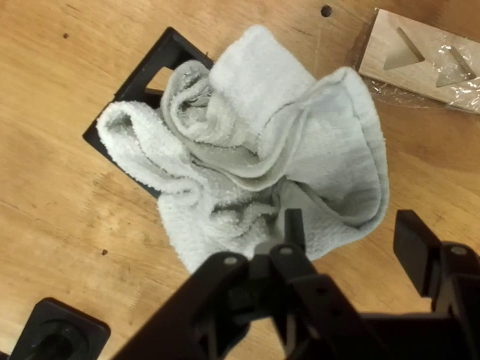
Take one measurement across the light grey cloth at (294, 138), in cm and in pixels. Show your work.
Physical span ≈ 12.4 cm
Edge pixels: (159, 211), (370, 98)
Span in the image = sqrt((370 - 159)^2 + (211 - 98)^2) = 239 px
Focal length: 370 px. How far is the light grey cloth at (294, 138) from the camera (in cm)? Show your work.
Depth = focal length * physical span / span in the image = 370 * 12.4 / 239 = 19.2 cm
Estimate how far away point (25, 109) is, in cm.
32.6
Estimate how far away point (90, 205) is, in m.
0.346
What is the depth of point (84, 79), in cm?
32.3
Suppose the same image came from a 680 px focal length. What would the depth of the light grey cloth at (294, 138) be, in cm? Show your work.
Depth = focal length * physical span / span in the image = 680 * 12.4 / 239 = 35.3 cm
